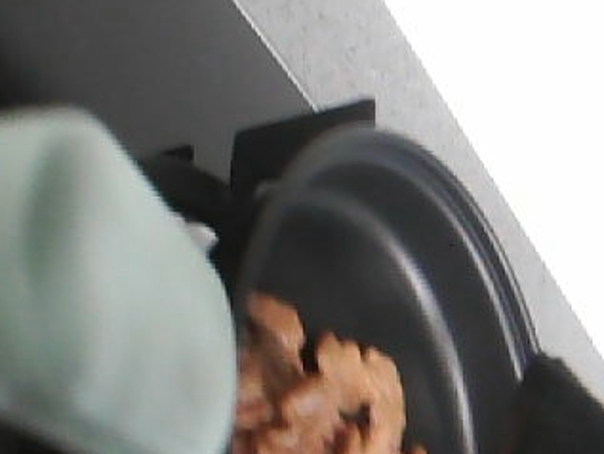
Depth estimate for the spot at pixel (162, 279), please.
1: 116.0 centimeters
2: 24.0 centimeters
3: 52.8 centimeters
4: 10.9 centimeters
4: 10.9 centimeters
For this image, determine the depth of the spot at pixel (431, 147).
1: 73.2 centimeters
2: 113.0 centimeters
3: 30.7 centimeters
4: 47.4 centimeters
4: 47.4 centimeters
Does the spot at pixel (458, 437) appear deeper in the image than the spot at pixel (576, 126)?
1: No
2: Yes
1: No
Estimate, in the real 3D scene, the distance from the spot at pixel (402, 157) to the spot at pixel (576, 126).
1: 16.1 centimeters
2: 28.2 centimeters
2: 28.2 centimeters
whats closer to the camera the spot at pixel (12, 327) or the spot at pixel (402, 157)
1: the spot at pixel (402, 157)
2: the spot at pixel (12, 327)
2: the spot at pixel (12, 327)
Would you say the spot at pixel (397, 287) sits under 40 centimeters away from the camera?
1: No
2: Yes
2: Yes
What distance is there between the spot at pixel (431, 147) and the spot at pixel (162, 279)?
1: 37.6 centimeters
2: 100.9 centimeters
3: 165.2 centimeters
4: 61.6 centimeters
1: 37.6 centimeters
